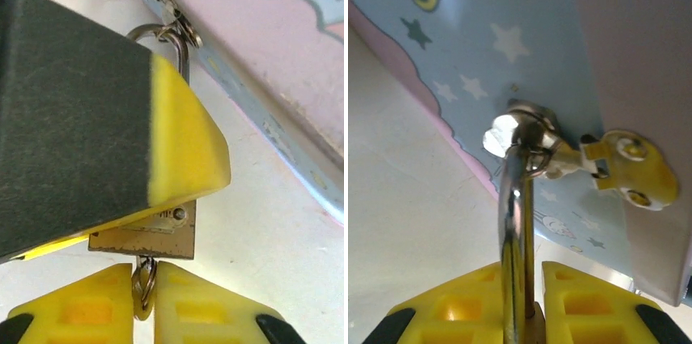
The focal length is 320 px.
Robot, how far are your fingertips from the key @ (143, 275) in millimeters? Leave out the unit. 7
